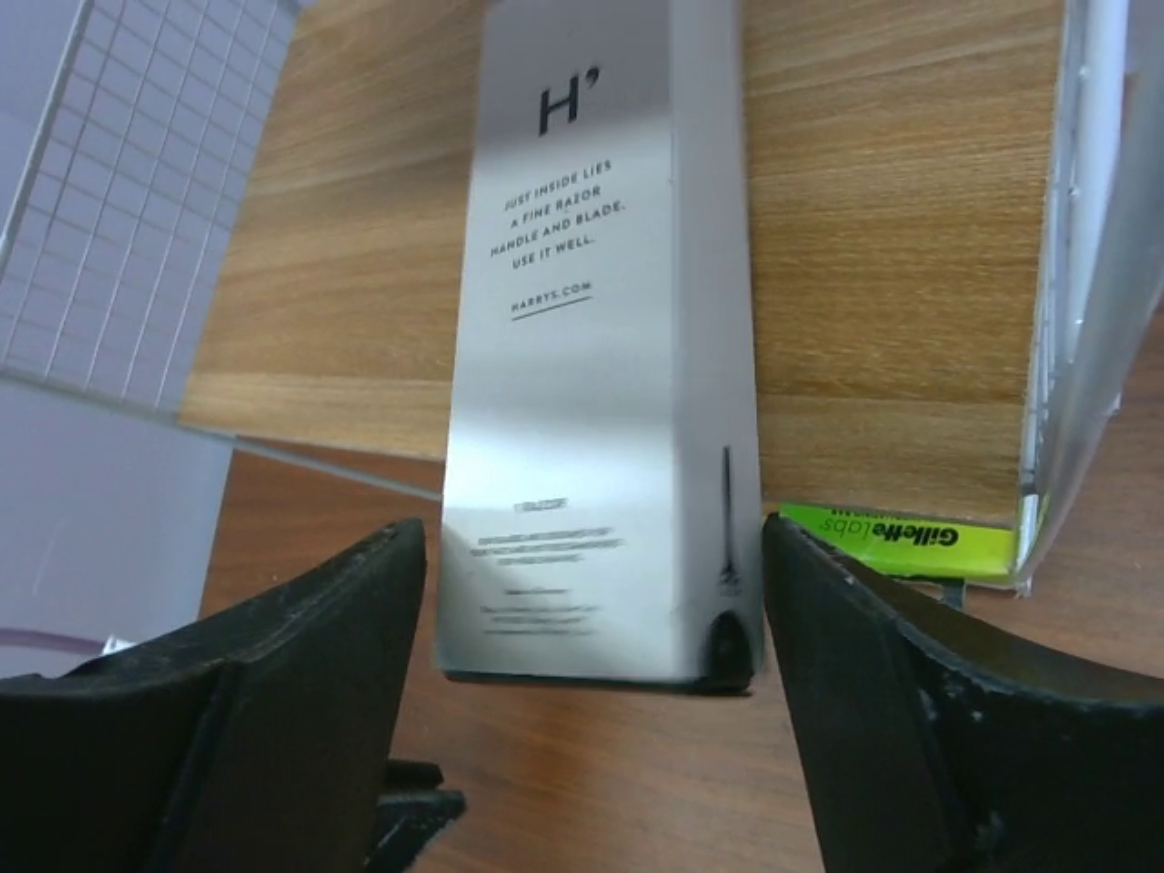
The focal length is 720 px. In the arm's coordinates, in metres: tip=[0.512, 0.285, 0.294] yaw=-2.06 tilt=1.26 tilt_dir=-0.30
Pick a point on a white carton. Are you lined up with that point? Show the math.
White carton: at (601, 526)
Spot straight below the gripper: (589, 533)
Gap right in the picture ≈ 0.012 m
Gap up in the picture ≈ -0.003 m
Picture right, in the arm's axes = (cos(yaw), sin(yaw)) = (cos(-2.06), sin(-2.06)) = (-0.470, -0.883)
Picture up, in the arm's axes = (-sin(yaw), cos(yaw)) = (0.883, -0.470)
Move = gap right × picture right + gap up × picture up = 0.012 × (-0.470, -0.883) + (-0.003) × (0.883, -0.470) = (-0.008, -0.009) m
New position = tip + move = (0.512, 0.285) + (-0.008, -0.009) = (0.504, 0.276) m
Length of the move = √((-0.008)² + (-0.009)²) = 0.012 m
Lined up (within 0.02 m)? 0.012 < 0.02, so yes
